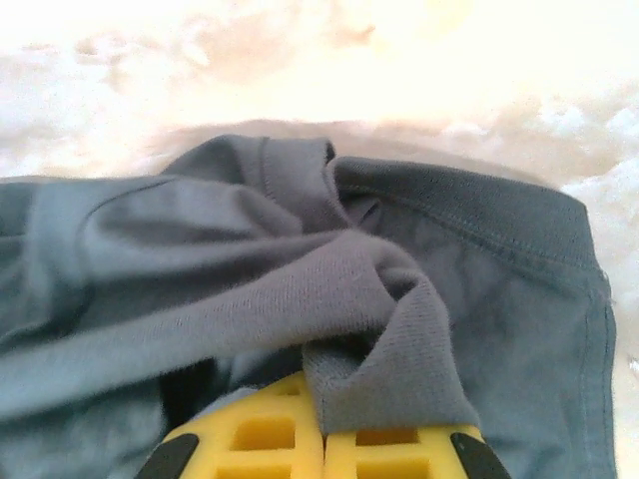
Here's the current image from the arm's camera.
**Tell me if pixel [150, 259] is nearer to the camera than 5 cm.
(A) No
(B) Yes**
A

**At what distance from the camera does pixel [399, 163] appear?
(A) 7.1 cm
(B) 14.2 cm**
B

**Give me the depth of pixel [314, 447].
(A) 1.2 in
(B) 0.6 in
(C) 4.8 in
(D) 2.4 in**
D

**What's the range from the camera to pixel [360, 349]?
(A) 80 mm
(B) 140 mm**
A

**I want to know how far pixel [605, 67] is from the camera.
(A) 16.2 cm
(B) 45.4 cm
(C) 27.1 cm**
A

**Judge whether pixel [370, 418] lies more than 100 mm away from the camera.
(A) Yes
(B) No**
B

